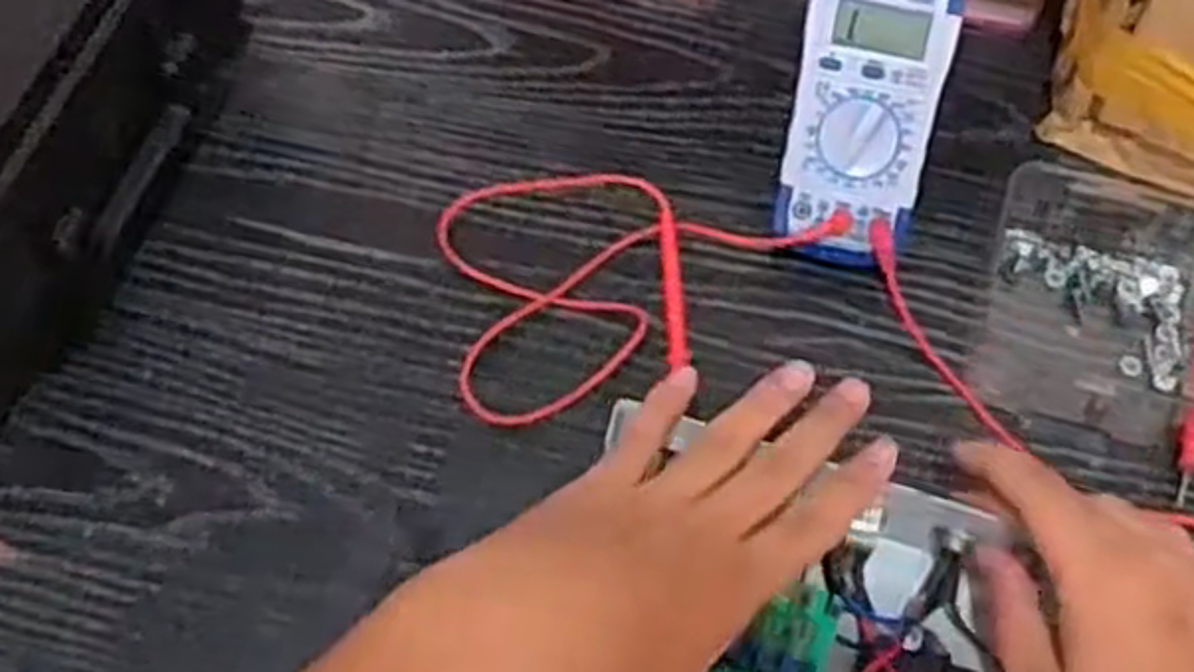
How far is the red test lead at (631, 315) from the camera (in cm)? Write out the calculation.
Edges: (435, 246), (786, 246)
True size ≈ 16.2 cm
Size in pixels = 786 - 435 = 351 px
Focal length ≈ 1330 px
Depth = focal length × true size / size in pixels = 1330 × 16.2 / 351 = 61.4 cm
